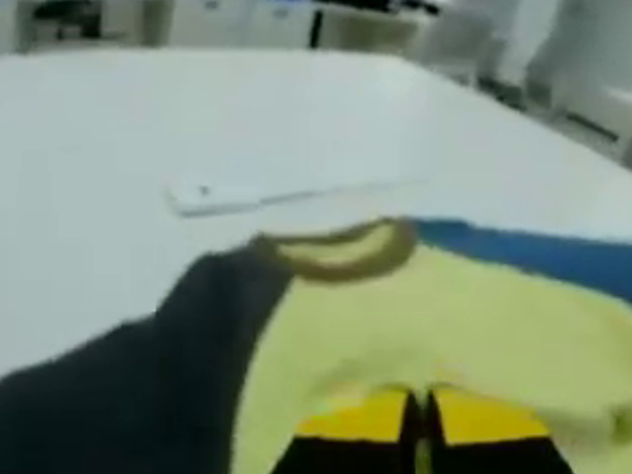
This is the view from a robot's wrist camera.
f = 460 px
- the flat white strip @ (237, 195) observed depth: 15.8 inches.
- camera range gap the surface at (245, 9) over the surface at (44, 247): 70.1 inches.
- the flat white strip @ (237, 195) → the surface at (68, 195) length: 6.1 inches.
